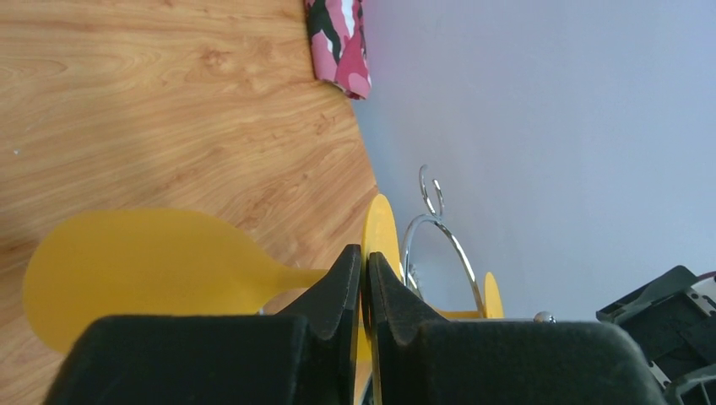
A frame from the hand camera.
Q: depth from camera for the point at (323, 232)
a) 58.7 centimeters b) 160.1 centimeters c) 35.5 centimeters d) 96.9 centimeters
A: a)
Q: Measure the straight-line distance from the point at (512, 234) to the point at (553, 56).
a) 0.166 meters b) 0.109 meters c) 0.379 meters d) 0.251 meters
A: c)
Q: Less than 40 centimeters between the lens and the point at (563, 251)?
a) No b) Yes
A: a)
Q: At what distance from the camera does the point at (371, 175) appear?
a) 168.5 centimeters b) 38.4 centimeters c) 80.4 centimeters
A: c)
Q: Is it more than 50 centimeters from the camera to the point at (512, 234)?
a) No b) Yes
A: b)
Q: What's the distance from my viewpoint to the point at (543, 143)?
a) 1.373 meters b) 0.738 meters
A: b)
